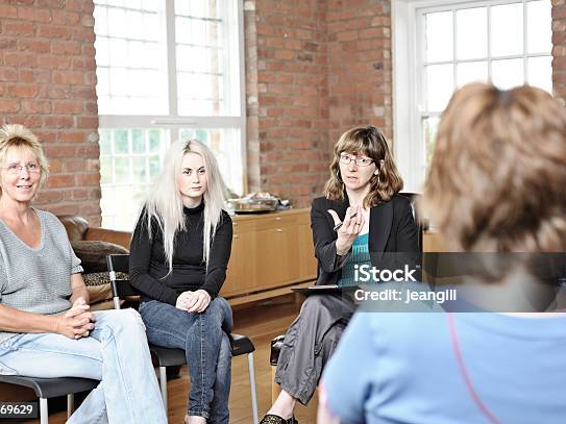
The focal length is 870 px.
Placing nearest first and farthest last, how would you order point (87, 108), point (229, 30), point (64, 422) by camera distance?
point (64, 422), point (87, 108), point (229, 30)

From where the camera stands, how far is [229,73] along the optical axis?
699cm

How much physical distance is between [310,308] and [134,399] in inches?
29.5

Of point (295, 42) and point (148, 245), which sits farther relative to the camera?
point (295, 42)

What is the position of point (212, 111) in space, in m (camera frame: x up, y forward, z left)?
(0.79, 6.85, 0.56)

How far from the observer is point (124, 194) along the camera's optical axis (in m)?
6.25

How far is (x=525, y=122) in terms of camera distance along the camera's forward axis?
39.2 inches

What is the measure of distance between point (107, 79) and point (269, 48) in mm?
1571

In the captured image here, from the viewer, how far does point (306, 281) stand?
678 centimetres

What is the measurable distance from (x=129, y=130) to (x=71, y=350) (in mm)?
3314

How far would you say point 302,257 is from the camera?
666 centimetres

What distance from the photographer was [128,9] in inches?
243

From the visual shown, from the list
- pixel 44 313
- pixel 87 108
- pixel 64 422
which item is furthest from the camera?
pixel 87 108

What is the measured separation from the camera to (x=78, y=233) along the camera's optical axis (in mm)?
5182

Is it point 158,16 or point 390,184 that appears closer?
point 390,184

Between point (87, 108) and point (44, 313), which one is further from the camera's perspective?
point (87, 108)

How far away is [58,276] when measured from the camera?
337 centimetres

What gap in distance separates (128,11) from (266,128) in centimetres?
152

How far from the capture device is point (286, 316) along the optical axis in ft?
21.0

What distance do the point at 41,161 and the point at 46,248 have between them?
34 centimetres

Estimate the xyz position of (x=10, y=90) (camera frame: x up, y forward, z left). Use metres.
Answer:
(0.74, 5.29, 1.65)

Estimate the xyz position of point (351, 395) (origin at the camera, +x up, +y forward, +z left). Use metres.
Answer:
(-0.22, 1.05, -0.08)

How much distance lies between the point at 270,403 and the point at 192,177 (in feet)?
4.10
